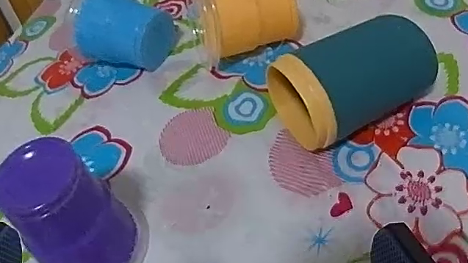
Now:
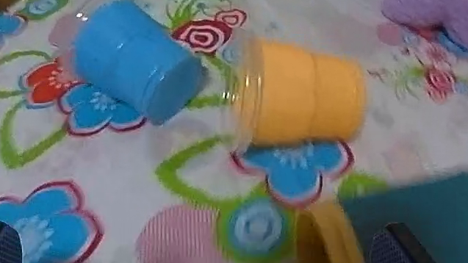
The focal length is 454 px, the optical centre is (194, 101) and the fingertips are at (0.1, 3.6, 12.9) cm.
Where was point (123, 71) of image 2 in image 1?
[116, 37]
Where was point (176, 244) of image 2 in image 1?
[188, 136]
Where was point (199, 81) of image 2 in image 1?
[175, 36]
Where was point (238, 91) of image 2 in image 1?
[202, 24]
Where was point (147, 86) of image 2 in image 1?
[136, 40]
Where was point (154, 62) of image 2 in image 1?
[137, 22]
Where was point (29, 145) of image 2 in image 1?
[58, 115]
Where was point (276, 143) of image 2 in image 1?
[242, 53]
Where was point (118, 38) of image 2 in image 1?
[106, 15]
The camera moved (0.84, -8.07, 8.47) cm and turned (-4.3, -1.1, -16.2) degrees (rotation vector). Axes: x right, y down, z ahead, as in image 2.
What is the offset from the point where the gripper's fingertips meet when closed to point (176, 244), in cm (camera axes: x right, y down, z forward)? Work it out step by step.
In image 1: (188, 136)
Lens distortion: small
Corrected for the turn = (188, 136) rotated by (4.3, 1.1, 16.2) degrees = (192, 100)
Shift in y = 100 - 244 = -144 px
Pixels from centre = 100 - 101 = -1 px
Depth = (focal length · move down - pixels from centre · move ahead) / shift = (454 · (-8.07) - (-1) · 8.47) / (-144) = (-3663.78 - (-8.47)) / (-144) = -3655.31 / (-144) = 25.4 cm
Right of the camera ≈ -1.1 cm
Down from the camera ≈ 8.2 cm
Offset = (right, down, depth) - fingertips = (-1.1, 8.2, 25.4) - (0.1, 3.6, 12.9) = (-1.2, 4.6, 12.5) cm
Would closing now pinch that exact spot? no
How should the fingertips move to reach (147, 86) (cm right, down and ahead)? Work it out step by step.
In image 1: (136, 40)
Lens distortion: small
Corrected for the turn = (136, 40) rotated by (4.3, 1.1, 16.2) degrees = (168, -7)
Shift in y = -7 - 86 = -93 px
Pixels from centre = -7 - 101 = -108 px
Depth = (focal length · move down - pixels from centre · move ahead) / shift = (454 · (-8.07) - (-108) · 8.47) / (-93) = (-3663.78 - (-914.76)) / (-93) = -2749.02 / (-93) = 29.6 cm
Right of the camera = (x - centre x) · depth / focal length = (147 - 194) · 29.6 / 454 = -3.1 cm
Down from the camera = (y - centre y) · depth / focal length = (86 - 101) · 29.6 / 454 = -1.0 cm
Offset = (right, down, depth) - fingertips = (-3.1, -1.0, 29.6) - (0.1, 3.6, 12.9) = (-3.2, -4.6, 16.7) cm
Would closing now pinch that exact spot? no
